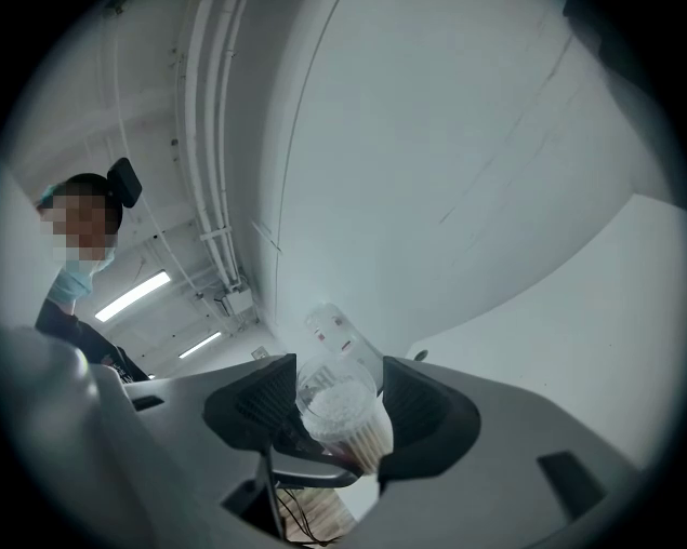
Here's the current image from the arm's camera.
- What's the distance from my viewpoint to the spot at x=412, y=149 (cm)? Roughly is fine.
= 54
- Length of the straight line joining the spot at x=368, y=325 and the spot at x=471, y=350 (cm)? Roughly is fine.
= 93
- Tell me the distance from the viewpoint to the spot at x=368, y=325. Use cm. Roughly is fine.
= 124
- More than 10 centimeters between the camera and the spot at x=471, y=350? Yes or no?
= yes
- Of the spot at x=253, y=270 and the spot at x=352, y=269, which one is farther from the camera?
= spot at x=253, y=270
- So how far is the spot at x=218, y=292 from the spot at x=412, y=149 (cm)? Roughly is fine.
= 352
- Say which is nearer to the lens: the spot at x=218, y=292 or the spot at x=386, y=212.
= spot at x=386, y=212
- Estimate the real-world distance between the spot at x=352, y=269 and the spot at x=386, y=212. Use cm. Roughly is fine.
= 46
